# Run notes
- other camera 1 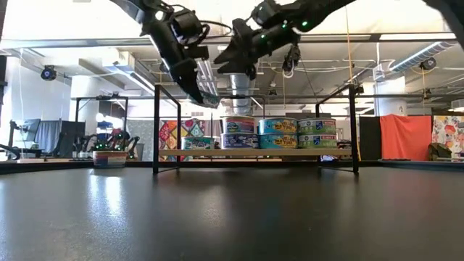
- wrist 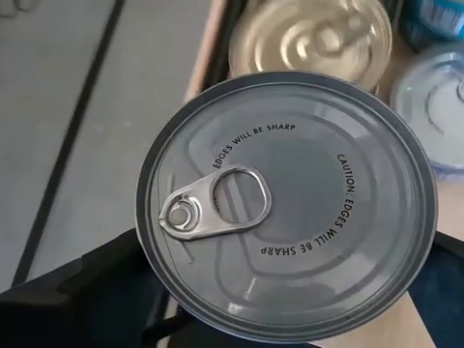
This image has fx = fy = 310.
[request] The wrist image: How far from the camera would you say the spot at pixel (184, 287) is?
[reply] Approx. 8cm.
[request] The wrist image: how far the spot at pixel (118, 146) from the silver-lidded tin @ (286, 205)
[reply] Approx. 140cm.
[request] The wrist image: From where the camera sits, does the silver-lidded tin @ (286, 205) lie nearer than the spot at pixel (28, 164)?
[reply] Yes.
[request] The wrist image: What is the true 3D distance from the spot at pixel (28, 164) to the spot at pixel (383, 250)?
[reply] Approx. 176cm.
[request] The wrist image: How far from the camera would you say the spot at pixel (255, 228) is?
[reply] Approx. 8cm.
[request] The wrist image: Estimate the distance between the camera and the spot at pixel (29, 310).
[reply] Approx. 5cm.
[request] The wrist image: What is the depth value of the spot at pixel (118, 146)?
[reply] Approx. 139cm.
